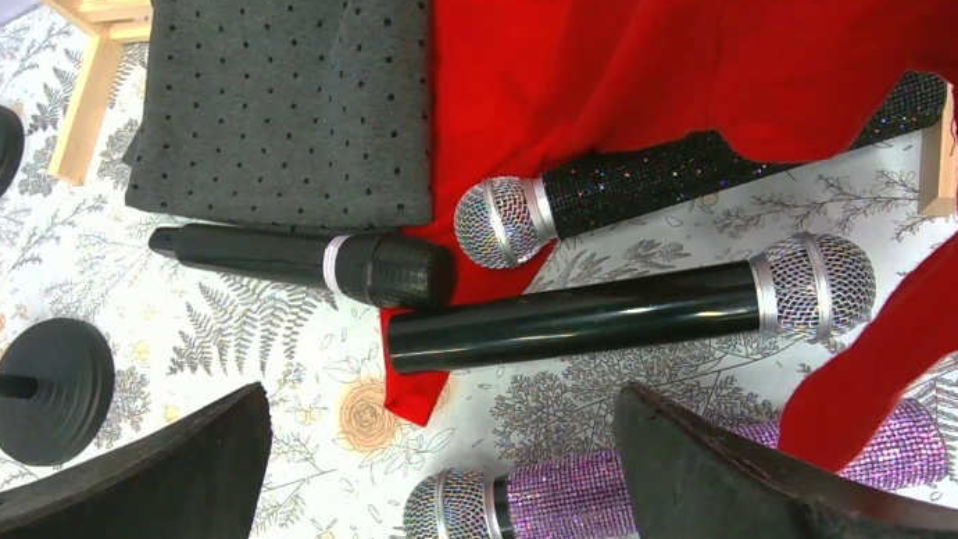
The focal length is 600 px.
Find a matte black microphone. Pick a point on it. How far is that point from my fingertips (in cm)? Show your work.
Where the fingertips would meet: at (441, 396), depth ≈ 14.9 cm
Matte black microphone: at (796, 293), depth ≈ 26.0 cm
Forward = object depth - fingertip depth = 26.0 - 14.9 = 11.1 cm
Right of the fingertips ≈ 15.4 cm
Down from the fingertips ≈ -3.1 cm
Total distance = sqrt(forward^2 + right^2 + down^2) = sqrt(11.1^2 + 15.4^2 + (-3.1)^2) = 19.2 cm
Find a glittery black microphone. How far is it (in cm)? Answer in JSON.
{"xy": [608, 189], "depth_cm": 30.5}
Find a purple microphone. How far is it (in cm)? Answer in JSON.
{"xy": [554, 503], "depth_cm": 27.9}
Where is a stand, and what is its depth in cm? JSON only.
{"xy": [47, 388], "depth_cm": 43.8}
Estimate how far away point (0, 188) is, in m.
0.531
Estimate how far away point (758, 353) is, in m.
0.302
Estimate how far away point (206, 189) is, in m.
0.438
